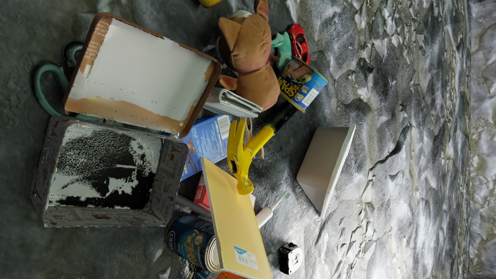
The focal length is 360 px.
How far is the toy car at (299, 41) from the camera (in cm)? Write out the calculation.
Edge pixels: (297, 23), (305, 62)
Actual span ≈ 9.5 cm
Span in pixels = √((305 − 297)² + (62 − 23)²) = 40 px
Distance = focal length × actual span / span in pixels = 360 × 9.5 / 40 = 85.5 cm
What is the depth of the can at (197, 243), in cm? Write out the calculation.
Edge pixels: (165, 242), (222, 271)
Actual span ≈ 11.1 cm
Span in pixels = √((222 − 165)² + (271 − 242)²) = 64 px
Distance = focal length × actual span / span in pixels = 360 × 11.1 / 64 = 62.4 cm
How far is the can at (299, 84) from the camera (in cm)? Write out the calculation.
Edge pixels: (283, 70), (316, 96)
Actual span ≈ 9.1 cm
Span in pixels = √((316 − 283)² + (96 − 70)²) = 42 px
Distance = focal length × actual span / span in pixels = 360 × 9.1 / 42 = 78.0 cm
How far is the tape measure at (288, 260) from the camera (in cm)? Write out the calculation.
Edge pixels: (290, 242), (290, 274)
Actual span ≈ 8.1 cm
Span in pixels = 274 − 242 = 32 px
Distance = focal length × actual span / span in pixels = 360 × 8.1 / 32 = 91.1 cm
